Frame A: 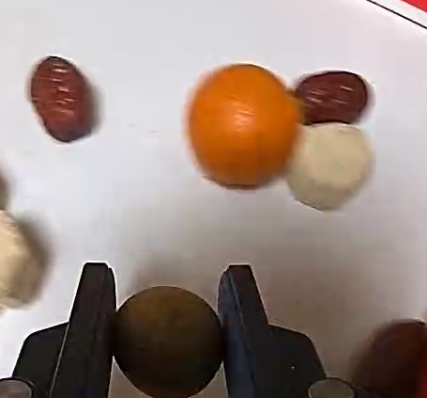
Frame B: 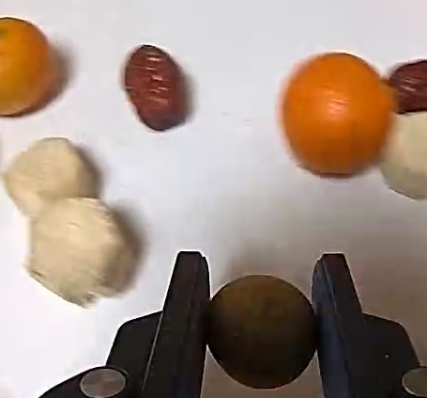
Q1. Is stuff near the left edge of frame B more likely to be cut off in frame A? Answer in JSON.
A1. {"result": "yes"}

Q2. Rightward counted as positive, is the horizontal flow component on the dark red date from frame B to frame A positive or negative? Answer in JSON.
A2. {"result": "negative"}

